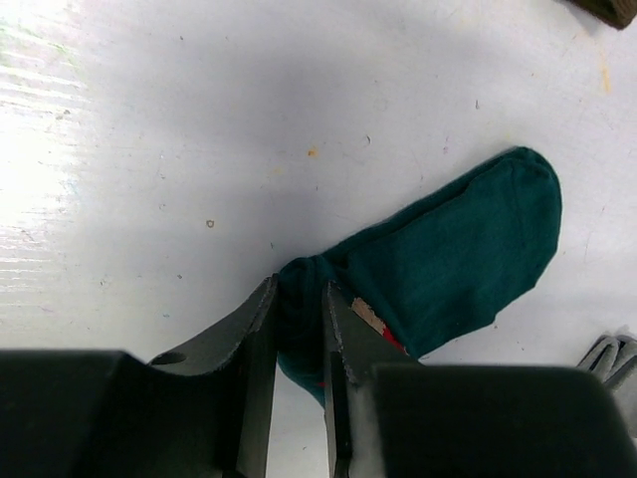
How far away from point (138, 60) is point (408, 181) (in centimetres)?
10.4

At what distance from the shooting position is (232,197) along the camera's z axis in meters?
0.135

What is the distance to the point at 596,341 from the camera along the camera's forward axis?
279 millimetres

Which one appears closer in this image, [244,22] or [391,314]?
[244,22]

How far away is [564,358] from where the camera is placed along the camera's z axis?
0.272 meters

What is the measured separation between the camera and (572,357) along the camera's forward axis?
10.89 inches

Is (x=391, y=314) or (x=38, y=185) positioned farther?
(x=391, y=314)

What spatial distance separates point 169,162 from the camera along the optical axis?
0.123 meters

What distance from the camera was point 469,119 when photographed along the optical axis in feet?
0.512

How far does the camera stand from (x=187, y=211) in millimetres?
131

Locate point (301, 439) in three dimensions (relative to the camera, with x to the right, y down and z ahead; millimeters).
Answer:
(-8, 105, 206)

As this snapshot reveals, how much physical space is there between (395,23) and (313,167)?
2.17 inches

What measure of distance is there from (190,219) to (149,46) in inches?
2.10

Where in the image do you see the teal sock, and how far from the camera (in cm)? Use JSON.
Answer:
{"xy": [448, 250], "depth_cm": 17.5}

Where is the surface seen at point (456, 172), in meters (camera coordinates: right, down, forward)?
(0.059, -0.029, 0.165)

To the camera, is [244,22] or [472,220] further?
[472,220]

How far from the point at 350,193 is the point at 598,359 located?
0.255 m

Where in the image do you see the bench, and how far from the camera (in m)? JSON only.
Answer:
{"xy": [200, 119], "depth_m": 0.120}

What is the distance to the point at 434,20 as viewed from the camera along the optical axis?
13.3cm
